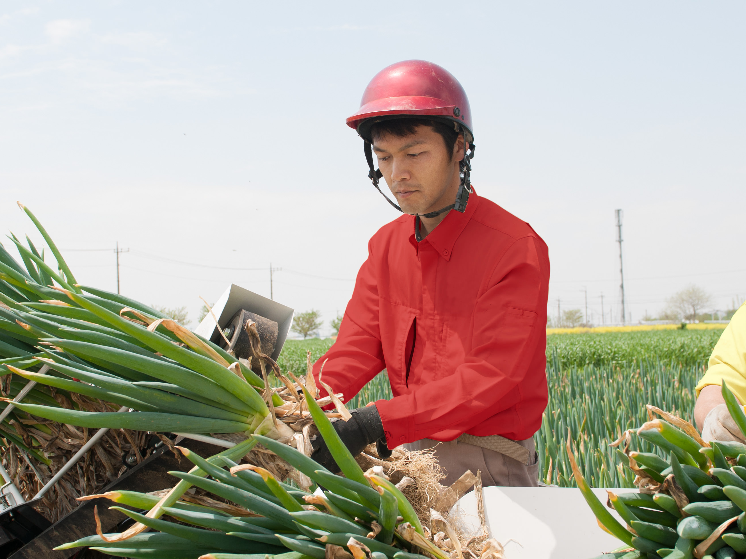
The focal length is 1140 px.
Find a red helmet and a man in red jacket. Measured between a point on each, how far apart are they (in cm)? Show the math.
Red helmet: pixel (419, 103), depth ≈ 208.6 cm
Man in red jacket: pixel (441, 294), depth ≈ 230.7 cm
Offset across the image ≈ 35.7 cm
Depth offset = 230.7 - 208.6 = 22.1 cm
Total distance = √(offset across the image² + depth offset²) = √(35.7² + 22.1²) = 42.0 cm
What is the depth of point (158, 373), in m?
1.500
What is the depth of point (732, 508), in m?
1.135
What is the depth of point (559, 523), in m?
1.643
